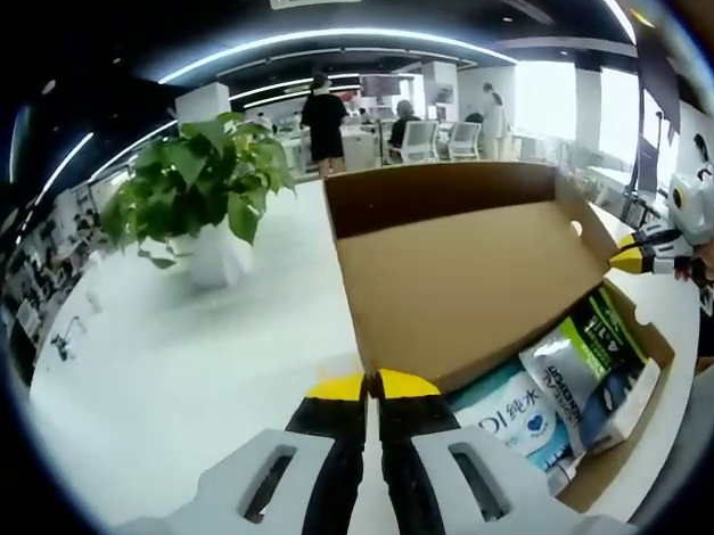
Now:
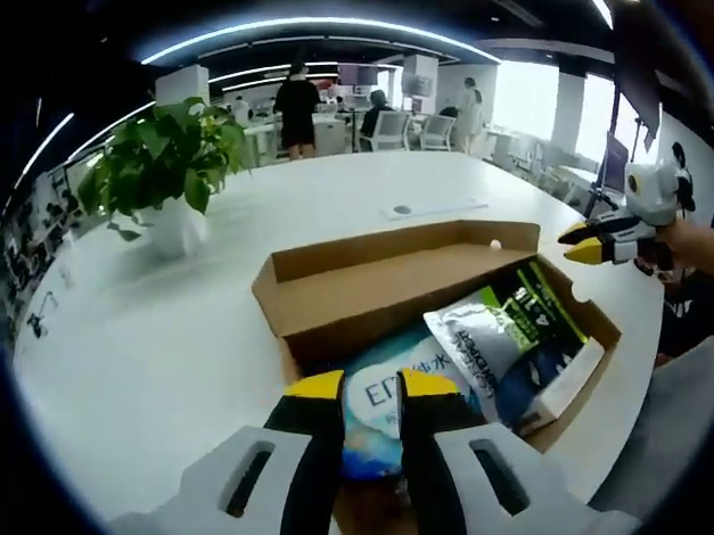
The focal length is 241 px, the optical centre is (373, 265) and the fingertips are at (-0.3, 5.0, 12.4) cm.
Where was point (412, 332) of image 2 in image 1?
[504, 369]
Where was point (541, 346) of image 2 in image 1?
[612, 372]
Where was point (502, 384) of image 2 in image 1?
[584, 413]
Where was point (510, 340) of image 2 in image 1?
[589, 370]
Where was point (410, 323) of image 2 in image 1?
[502, 362]
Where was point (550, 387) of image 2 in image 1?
[620, 410]
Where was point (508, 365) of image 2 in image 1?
[589, 394]
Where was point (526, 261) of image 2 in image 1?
[596, 287]
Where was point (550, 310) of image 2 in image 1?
[618, 335]
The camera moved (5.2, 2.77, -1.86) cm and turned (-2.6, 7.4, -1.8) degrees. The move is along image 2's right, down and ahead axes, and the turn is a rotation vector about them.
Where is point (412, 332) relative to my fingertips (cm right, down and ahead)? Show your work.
Match in image 1: (504, 369)
Lens distortion: too large to triangulate
Depth by eye ≈ 20.6 cm
Right of the camera ≈ 3.5 cm
Down from the camera ≈ 6.0 cm
From the fingertips = (right, down, depth) − fingertips = (3.5, 6.0, 20.6) − (-0.3, 5.0, 12.4) = (3.8, 1.0, 8.2) cm
If I closed now, would that point be between the fingertips? no
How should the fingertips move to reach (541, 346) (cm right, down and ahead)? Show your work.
Match in image 1: (612, 372)
Lens distortion: too large to triangulate
Depth by eye ≈ 17.4 cm
Right of the camera ≈ 15.6 cm
Down from the camera ≈ 7.5 cm
From the fingertips = (right, down, depth) − fingertips = (15.6, 7.5, 17.4) − (-0.3, 5.0, 12.4) = (15.9, 2.5, 5.0) cm
If I closed now, would that point be between the fingertips? no
